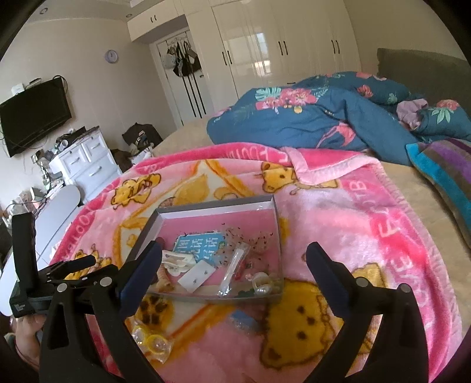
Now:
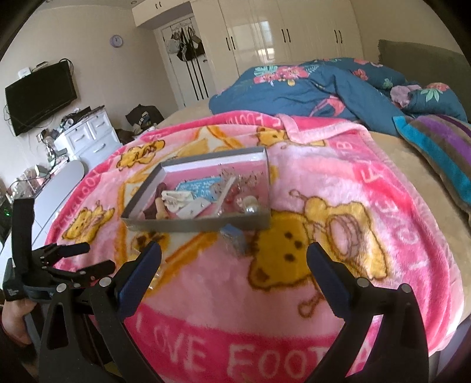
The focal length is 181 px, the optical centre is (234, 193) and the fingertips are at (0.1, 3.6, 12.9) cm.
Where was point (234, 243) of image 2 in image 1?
[245, 329]
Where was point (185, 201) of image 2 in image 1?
[187, 266]
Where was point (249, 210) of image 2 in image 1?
[260, 290]
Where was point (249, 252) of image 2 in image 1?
[260, 331]
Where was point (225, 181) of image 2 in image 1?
[230, 248]
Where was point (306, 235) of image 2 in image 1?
[319, 310]
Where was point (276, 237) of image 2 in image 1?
[288, 312]
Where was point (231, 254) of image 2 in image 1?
[242, 333]
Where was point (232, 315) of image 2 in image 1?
out of view
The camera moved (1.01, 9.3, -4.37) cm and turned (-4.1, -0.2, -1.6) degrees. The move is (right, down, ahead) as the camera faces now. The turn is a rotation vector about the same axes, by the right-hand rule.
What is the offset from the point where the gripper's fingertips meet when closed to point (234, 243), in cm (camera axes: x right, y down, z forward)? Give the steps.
Match in image 1: (245, 329)
Lens distortion: too large to triangulate
Depth ≈ 24.1 cm
Right of the camera = (x - centre x) × depth / focal length = (234 - 234) × 24.1 / 181 = 0.0 cm
Down from the camera = (y - centre y) × depth / focal length = (243 - 193) × 24.1 / 181 = 6.7 cm
From the fingertips = (right, down, depth) - fingertips = (0.0, 6.7, 24.1) - (0.1, 3.6, 12.9) = (-0.1, 3.1, 11.2) cm
Is that point where the fingertips would close? no
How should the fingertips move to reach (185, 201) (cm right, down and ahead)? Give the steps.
Match in image 1: (187, 266)
Lens distortion: too large to triangulate
Depth ≈ 35.8 cm
Right of the camera ≈ -9.9 cm
Down from the camera ≈ 1.6 cm
From the fingertips = (right, down, depth) - fingertips = (-9.9, 1.6, 35.8) - (0.1, 3.6, 12.9) = (-10.0, -2.0, 22.9) cm
Is that point where the fingertips would close? no
